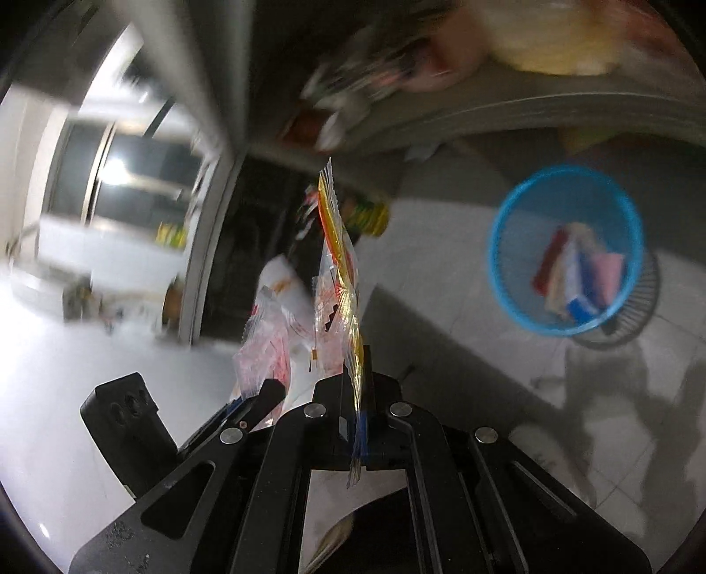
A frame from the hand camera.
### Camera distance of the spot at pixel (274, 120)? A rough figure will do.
813 mm

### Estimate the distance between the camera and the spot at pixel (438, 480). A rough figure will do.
52 mm

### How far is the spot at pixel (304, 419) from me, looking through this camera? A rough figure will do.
76 mm

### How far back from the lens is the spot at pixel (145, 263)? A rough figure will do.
1381 mm

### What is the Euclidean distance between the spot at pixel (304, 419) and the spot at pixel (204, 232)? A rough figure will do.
1226 mm

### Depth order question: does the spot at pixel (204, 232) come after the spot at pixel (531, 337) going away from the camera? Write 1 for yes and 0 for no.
1

